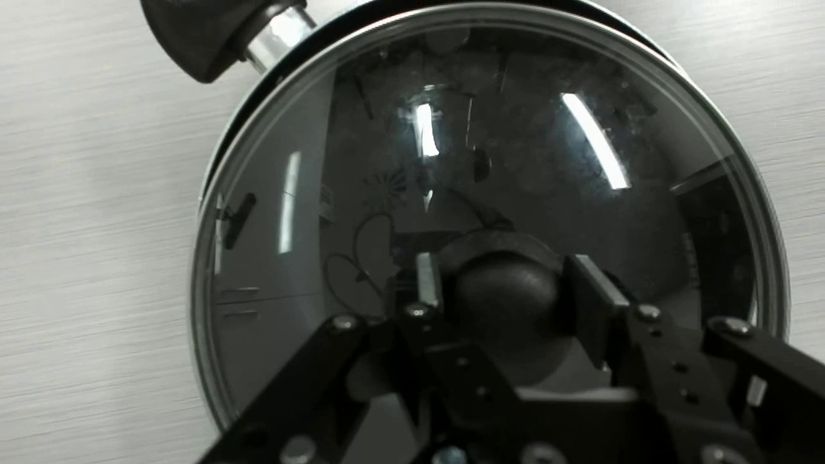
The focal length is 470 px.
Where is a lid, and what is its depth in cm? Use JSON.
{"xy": [488, 116], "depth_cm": 19.9}
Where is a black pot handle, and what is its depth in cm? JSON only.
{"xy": [204, 29], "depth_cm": 20.1}
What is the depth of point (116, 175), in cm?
30.9
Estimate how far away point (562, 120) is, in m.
0.200
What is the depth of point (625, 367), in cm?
11.6
